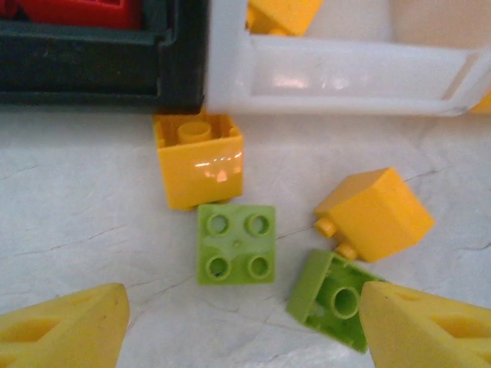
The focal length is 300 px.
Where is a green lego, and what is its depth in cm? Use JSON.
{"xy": [235, 234], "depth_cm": 11.6}
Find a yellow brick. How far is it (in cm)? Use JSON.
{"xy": [372, 214], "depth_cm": 12.4}
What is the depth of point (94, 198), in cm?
12.7
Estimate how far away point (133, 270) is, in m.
0.128
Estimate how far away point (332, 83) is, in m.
0.114
